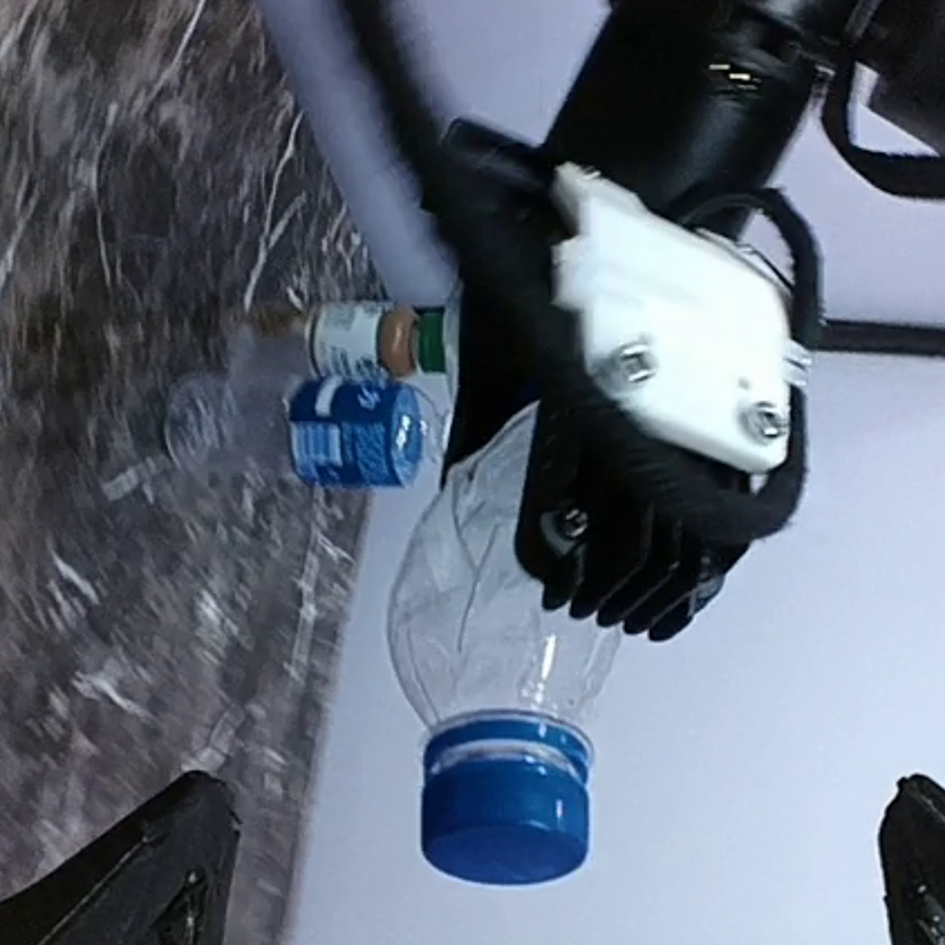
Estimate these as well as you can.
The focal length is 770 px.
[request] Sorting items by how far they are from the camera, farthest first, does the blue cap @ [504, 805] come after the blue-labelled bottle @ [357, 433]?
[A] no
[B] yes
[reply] B
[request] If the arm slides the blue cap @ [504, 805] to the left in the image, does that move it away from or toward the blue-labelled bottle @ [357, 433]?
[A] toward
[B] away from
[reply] A
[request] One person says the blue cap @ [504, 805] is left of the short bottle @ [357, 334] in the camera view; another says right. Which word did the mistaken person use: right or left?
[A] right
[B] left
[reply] B
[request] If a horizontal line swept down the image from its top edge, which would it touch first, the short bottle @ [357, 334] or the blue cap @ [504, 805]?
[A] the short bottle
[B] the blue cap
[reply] A
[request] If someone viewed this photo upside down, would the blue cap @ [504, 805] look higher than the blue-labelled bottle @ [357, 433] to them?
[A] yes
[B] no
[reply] A
